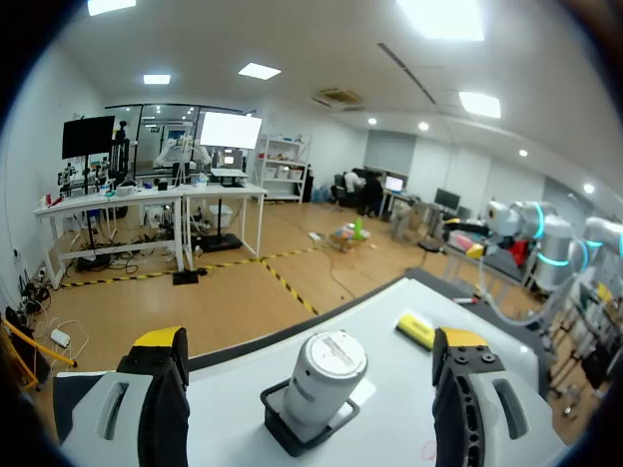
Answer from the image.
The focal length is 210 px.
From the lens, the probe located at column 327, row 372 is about 0.1 metres away.
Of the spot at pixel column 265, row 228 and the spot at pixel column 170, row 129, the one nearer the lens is the spot at pixel column 265, row 228.
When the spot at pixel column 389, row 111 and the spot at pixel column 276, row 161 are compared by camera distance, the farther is the spot at pixel column 276, row 161.
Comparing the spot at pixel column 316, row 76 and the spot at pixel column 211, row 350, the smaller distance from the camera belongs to the spot at pixel column 211, row 350.
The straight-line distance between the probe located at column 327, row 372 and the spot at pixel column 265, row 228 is 3.1 metres.
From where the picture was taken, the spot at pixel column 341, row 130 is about 5.1 metres away.
